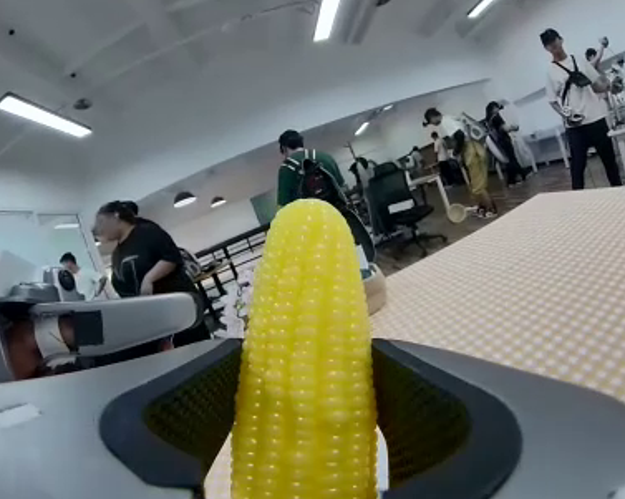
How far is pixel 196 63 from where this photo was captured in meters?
2.856

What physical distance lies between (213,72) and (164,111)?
968 millimetres

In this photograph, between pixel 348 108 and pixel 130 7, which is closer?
pixel 130 7

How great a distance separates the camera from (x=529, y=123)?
3546 mm

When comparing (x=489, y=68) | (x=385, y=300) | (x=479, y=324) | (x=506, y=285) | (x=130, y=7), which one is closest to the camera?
(x=479, y=324)

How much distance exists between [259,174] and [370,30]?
3.347 m

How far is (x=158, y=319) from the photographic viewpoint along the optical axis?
13.8 cm

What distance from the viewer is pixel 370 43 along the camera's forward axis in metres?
3.419

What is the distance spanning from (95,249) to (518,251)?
15.414ft

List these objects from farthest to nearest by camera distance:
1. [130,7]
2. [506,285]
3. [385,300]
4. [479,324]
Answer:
1. [130,7]
2. [385,300]
3. [506,285]
4. [479,324]

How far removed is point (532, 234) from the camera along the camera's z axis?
1.813 feet

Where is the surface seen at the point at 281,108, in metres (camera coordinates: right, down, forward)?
(-0.473, -2.102, 3.364)

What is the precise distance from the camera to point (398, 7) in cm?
272.6

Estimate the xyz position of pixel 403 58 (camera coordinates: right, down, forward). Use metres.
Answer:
(1.664, -3.337, 3.545)

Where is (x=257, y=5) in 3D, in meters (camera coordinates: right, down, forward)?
(-0.680, -2.991, 2.205)

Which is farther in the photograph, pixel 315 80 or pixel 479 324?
pixel 315 80

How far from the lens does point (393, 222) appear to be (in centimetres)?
290.9

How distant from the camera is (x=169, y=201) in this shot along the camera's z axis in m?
4.509

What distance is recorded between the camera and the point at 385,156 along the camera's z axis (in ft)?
17.365

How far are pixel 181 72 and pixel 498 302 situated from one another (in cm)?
432.5

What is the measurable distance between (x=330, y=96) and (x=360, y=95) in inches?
20.06

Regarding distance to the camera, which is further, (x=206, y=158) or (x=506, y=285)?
(x=206, y=158)

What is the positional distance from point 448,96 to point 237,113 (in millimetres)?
5011
